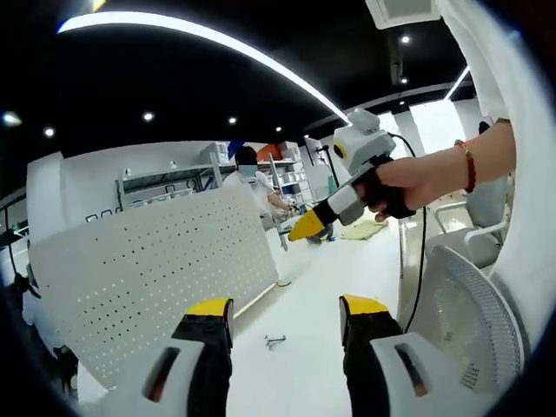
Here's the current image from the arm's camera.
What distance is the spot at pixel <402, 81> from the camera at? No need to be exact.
2.7 meters.
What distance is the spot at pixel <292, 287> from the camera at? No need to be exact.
0.6 meters.
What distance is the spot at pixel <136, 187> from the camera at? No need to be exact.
2.0 meters.
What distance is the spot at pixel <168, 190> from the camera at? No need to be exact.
2.6 meters.
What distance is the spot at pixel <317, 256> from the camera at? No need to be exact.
0.8 meters.
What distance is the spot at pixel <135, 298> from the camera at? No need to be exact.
0.3 meters.
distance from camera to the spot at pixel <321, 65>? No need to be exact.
2.3 meters.
